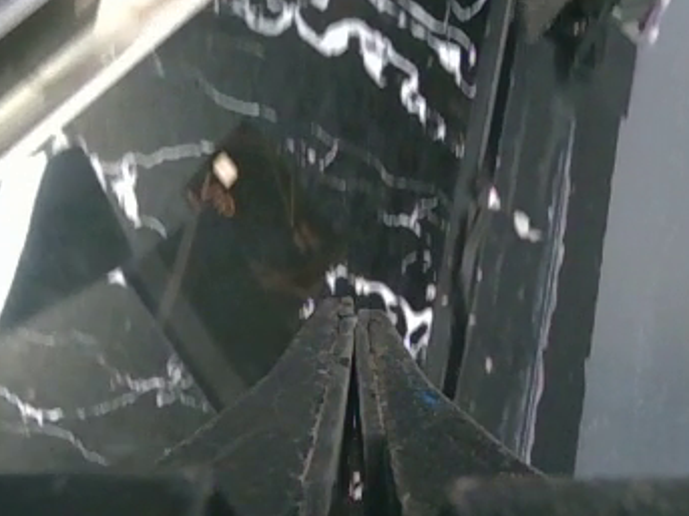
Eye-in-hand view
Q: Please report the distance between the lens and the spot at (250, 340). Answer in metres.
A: 0.39
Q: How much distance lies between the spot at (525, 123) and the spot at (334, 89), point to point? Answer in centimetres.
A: 16
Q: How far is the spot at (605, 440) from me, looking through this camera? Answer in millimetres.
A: 582
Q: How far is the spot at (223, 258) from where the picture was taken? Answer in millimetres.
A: 386
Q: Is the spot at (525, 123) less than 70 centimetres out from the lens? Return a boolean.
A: true
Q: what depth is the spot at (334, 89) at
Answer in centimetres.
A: 43
